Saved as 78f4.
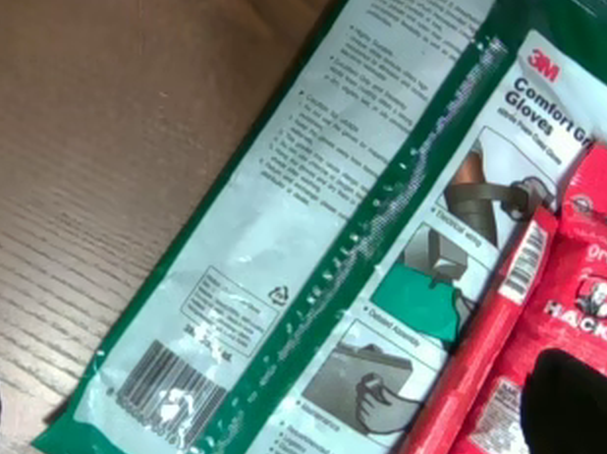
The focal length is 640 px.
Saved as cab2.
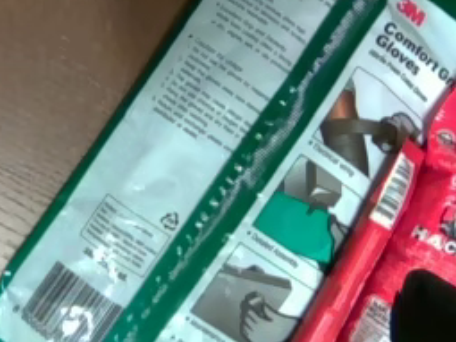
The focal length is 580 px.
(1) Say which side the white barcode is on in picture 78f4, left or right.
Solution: left
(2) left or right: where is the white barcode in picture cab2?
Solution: left
